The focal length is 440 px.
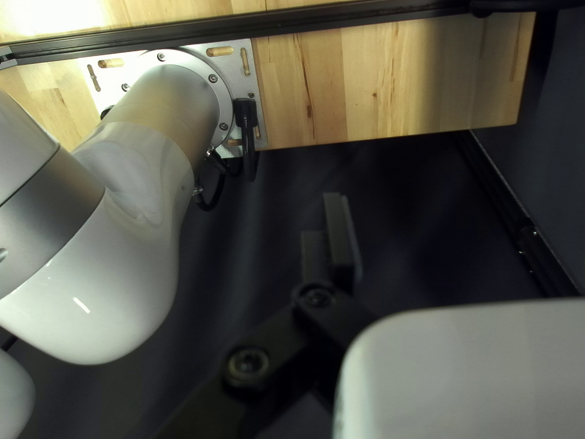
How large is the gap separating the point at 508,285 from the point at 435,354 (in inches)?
24.12

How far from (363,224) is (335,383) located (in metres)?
0.644

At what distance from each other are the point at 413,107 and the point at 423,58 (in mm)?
55

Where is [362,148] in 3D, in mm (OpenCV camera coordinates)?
(144, -146, 908)

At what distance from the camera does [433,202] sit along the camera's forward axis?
759 millimetres

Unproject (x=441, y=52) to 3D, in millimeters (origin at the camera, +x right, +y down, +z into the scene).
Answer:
(155, -173, 461)

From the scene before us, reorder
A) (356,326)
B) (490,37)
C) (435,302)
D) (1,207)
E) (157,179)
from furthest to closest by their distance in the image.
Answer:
(435,302), (490,37), (157,179), (1,207), (356,326)

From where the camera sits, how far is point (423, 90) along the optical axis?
1.600ft

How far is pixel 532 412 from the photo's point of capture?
0.062 meters

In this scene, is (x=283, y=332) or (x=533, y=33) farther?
(x=533, y=33)

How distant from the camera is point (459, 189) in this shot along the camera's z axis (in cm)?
77.6

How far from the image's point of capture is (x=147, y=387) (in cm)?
57.3

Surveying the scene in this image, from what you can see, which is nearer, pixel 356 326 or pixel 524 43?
pixel 356 326

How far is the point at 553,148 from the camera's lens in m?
0.574

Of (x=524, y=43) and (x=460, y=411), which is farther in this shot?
(x=524, y=43)

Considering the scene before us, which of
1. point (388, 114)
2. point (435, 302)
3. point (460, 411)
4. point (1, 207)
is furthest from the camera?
point (435, 302)

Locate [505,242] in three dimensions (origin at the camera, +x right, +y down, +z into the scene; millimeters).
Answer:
(321, 35, 671)

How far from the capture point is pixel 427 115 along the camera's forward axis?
0.506m

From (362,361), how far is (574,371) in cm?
3.1

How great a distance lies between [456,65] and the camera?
46.9cm

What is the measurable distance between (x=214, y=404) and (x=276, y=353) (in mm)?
16

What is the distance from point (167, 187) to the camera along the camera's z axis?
1.044 feet

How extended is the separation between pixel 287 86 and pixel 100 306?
0.319 m
